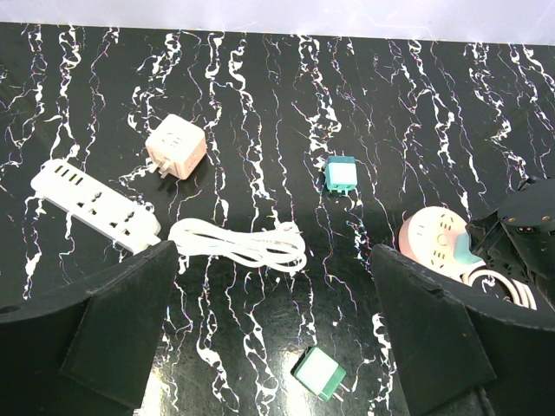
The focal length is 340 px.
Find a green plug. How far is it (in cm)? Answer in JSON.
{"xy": [321, 373], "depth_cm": 37.6}
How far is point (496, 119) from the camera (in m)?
0.60
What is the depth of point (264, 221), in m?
0.47
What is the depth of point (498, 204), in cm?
53.3
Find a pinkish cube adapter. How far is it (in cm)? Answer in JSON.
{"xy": [175, 146], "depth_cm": 42.8}
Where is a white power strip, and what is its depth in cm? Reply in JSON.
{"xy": [96, 199], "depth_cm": 41.2}
